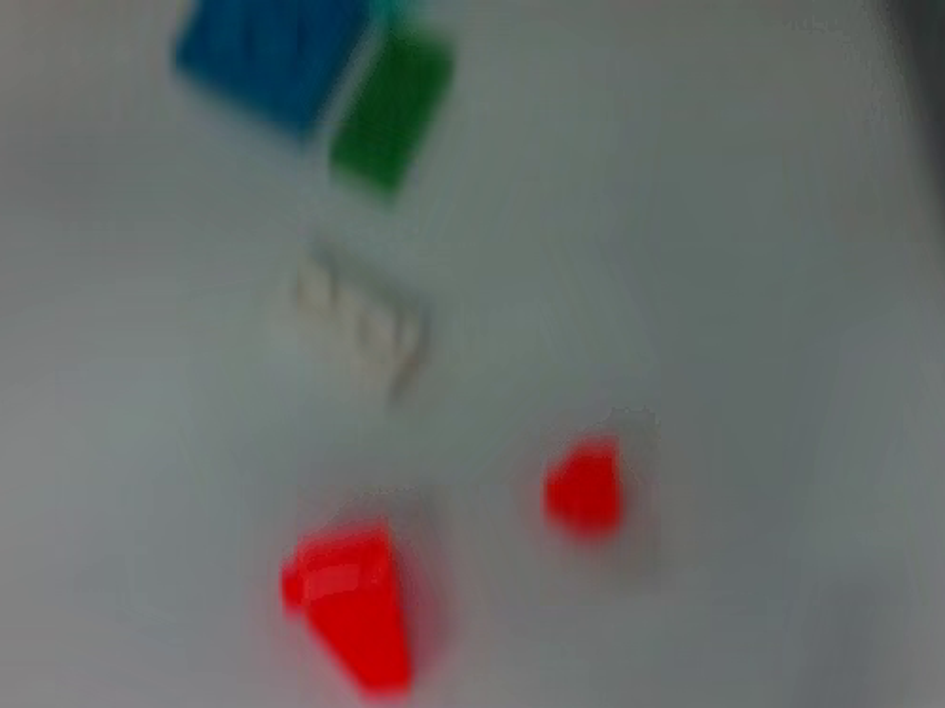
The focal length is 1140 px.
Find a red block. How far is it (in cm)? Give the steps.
Pixel: (339, 585)
Edges: (334, 534), (354, 681)
Span in the image = √((354 − 334)² + (681 − 534)²) = 148 px
Actual span ≈ 3.0 cm
Distance = focal length × actual span / span in the image = 1140 × 3.0 / 148 = 23.1 cm
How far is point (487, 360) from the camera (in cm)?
25.2
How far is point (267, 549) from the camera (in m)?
0.245
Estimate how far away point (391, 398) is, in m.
0.250
